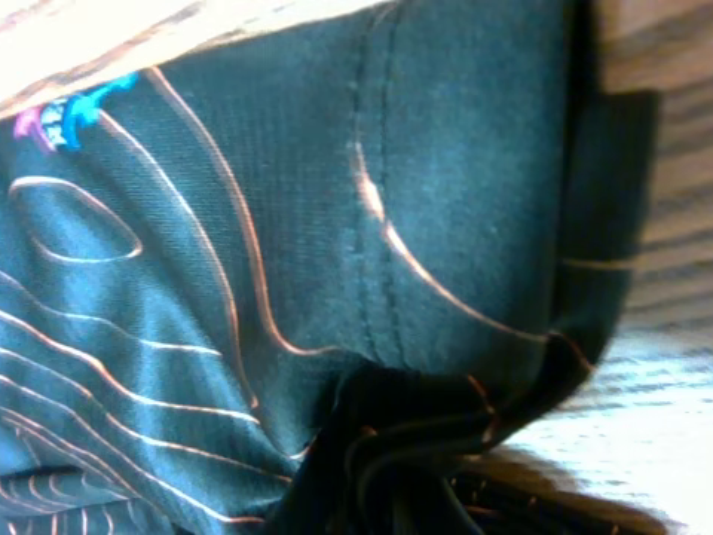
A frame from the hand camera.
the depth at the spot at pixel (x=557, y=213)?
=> Somewhere near 6.5 centimetres.
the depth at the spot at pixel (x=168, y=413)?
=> Somewhere near 12.4 centimetres.
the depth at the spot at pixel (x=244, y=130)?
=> Somewhere near 8.2 centimetres.
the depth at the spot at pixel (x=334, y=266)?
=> Somewhere near 8.1 centimetres.
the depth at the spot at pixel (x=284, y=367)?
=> Somewhere near 9.5 centimetres.
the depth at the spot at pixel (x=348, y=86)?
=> Somewhere near 7.0 centimetres.
